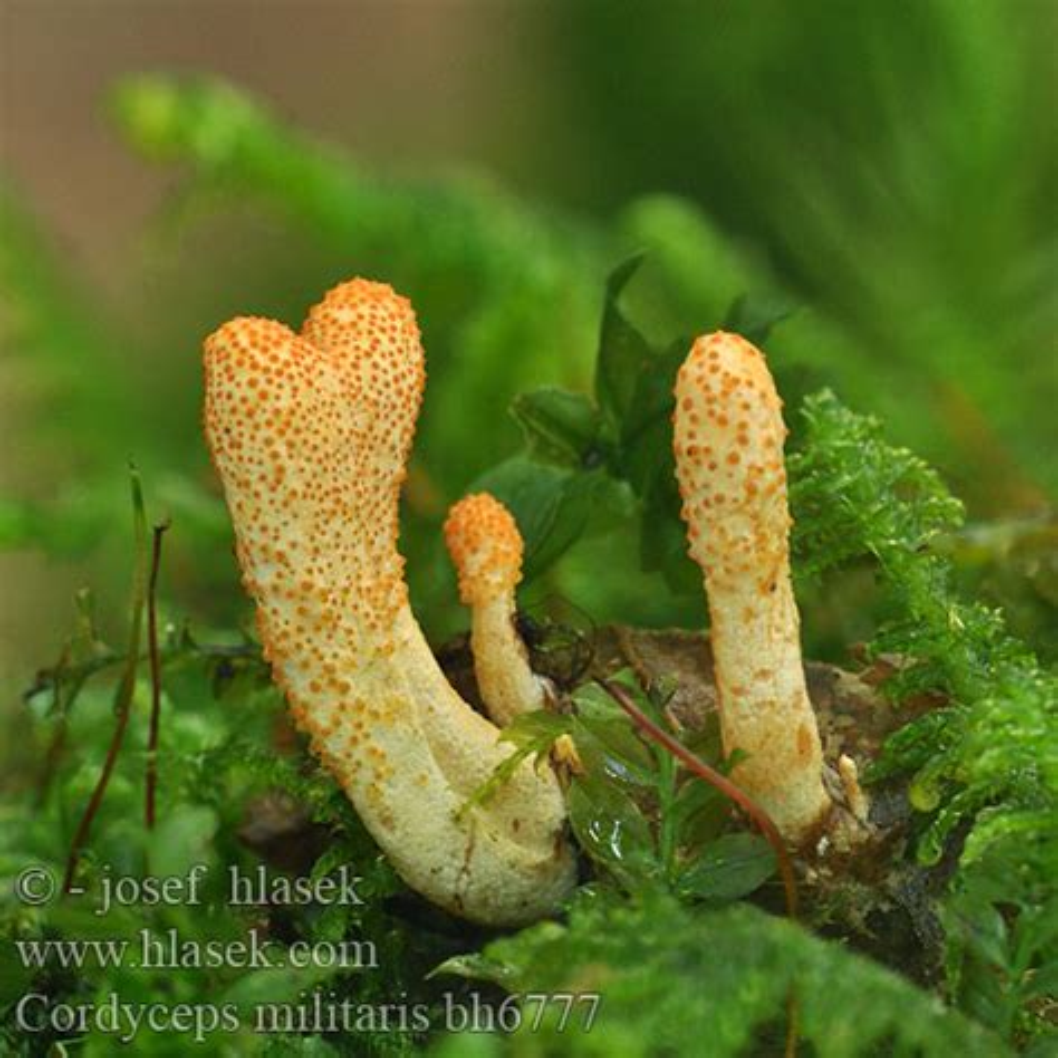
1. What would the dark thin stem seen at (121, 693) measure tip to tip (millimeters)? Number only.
19
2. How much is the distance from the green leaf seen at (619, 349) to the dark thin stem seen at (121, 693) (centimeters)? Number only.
3
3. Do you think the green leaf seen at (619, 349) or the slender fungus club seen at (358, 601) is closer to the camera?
slender fungus club
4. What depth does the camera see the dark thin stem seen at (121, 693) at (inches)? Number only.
4
